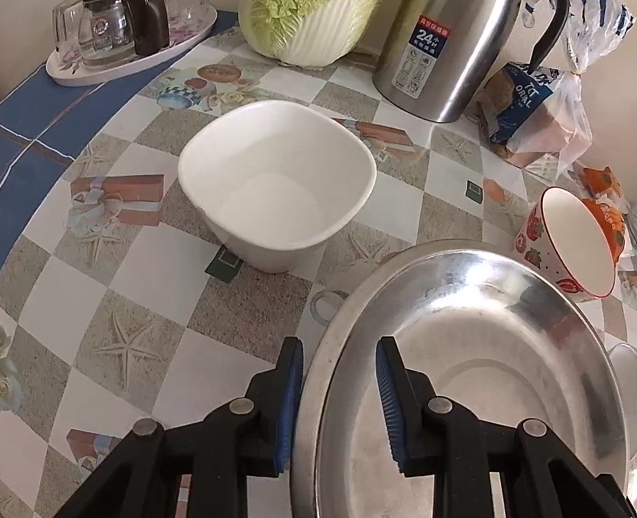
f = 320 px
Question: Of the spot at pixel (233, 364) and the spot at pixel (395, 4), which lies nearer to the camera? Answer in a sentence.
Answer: Measured from the camera, the closer of the spot at pixel (233, 364) and the spot at pixel (395, 4) is the spot at pixel (233, 364).

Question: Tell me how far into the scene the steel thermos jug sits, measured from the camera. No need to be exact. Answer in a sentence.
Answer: Looking through the camera, the steel thermos jug is about 23 centimetres away.

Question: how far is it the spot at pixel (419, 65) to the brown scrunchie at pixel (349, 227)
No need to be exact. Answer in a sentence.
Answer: I can't tell, because I don't see any brown scrunchie.

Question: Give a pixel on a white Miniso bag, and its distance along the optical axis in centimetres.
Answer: I can't find the white Miniso bag in this picture.

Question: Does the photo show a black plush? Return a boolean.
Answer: False

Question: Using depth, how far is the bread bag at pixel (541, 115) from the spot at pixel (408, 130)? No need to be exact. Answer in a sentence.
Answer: The Euclidean distance from the bread bag at pixel (541, 115) to the spot at pixel (408, 130) measures 15 centimetres.

